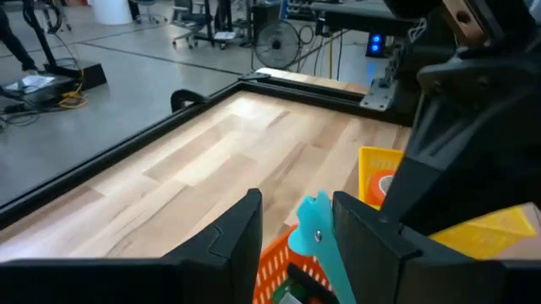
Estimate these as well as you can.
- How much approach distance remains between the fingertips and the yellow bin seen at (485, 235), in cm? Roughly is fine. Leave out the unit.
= 11
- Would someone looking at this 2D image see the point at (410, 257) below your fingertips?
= yes
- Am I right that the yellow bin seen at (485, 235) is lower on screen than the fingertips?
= yes
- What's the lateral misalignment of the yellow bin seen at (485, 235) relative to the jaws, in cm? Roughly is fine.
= right: 18
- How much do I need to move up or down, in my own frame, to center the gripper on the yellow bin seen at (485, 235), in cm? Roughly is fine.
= down: 9
